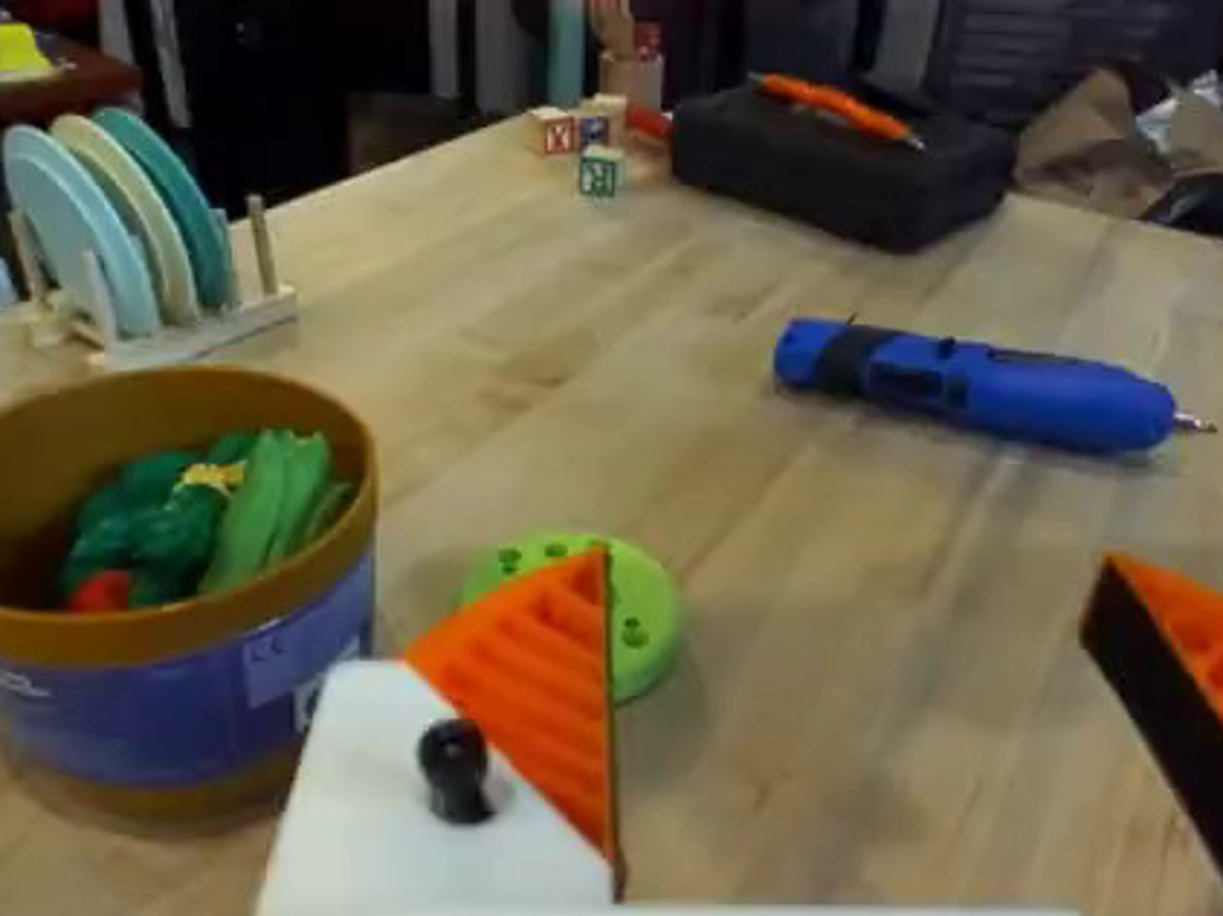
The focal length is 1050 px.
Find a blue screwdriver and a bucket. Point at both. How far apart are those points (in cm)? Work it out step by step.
Blue screwdriver: pixel (1073, 404), depth ≈ 53.9 cm
Bucket: pixel (155, 700), depth ≈ 29.3 cm
Offset in the image plane ≈ 38.1 cm
Depth offset = 53.9 − 29.3 = 24.6 cm
Straight-line distance = √(offset in the image plane² + depth offset²) = √(38.1² + 24.6²) = 45.4 cm
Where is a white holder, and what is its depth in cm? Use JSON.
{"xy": [65, 323], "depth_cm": 59.8}
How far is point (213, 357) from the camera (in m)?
0.592
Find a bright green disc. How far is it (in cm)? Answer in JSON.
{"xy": [644, 598], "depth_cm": 41.5}
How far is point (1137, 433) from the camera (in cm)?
54.1
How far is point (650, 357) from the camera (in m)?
0.623
